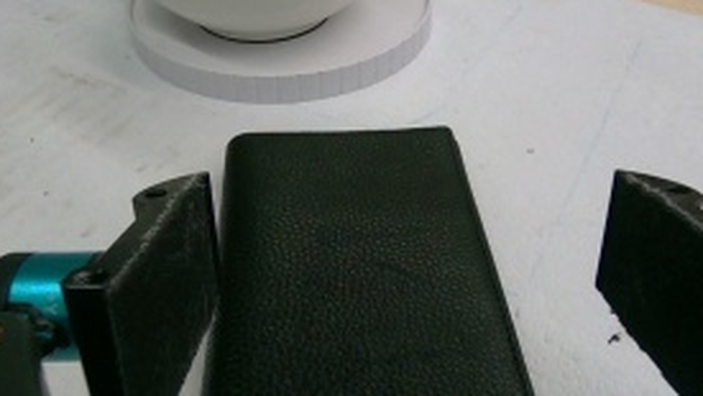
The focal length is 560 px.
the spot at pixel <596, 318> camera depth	0.184 m
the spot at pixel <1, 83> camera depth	0.284 m
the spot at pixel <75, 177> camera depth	0.234 m
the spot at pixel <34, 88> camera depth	0.281 m
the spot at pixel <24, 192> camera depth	0.228 m
